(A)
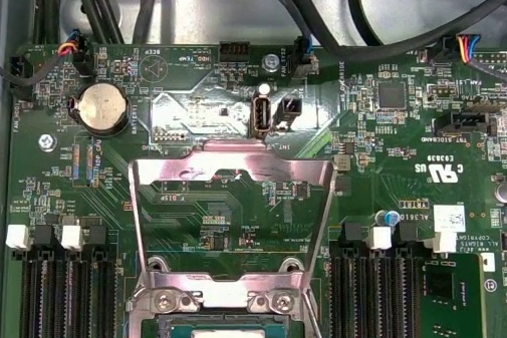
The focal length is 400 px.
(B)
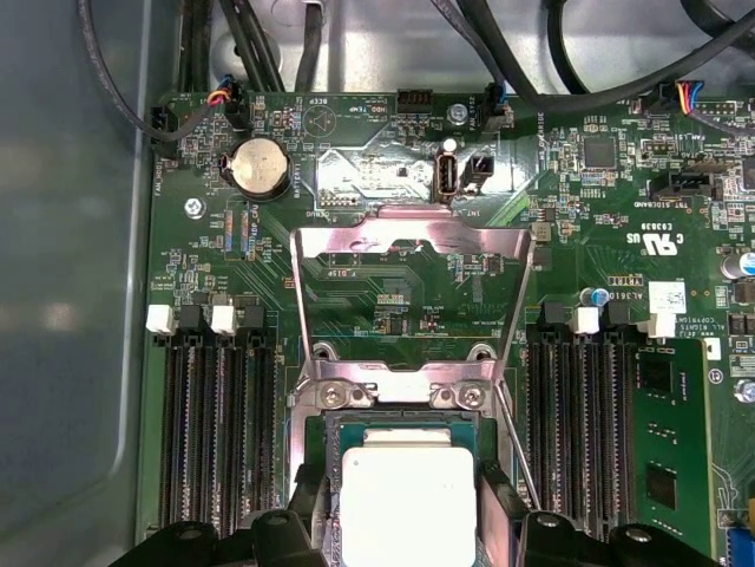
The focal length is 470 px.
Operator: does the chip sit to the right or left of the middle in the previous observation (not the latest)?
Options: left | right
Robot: right
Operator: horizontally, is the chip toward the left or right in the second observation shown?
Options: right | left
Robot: right
